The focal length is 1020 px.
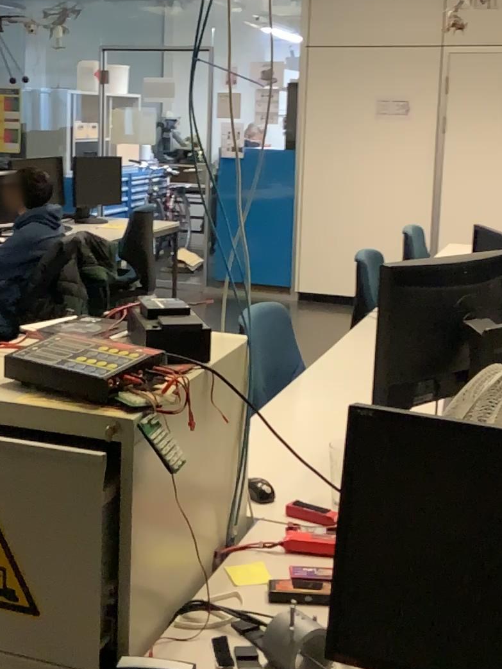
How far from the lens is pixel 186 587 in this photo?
5.99 ft

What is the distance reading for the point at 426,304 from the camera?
243 centimetres

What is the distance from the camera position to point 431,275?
2436mm

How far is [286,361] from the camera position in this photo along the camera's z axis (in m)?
3.30

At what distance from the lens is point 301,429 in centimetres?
266

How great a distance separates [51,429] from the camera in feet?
5.04

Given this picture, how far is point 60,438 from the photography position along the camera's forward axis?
1.53 m

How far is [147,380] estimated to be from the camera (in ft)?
5.49

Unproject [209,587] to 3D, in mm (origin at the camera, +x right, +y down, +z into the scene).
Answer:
(-73, 441, 1850)

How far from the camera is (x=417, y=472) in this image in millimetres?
1398
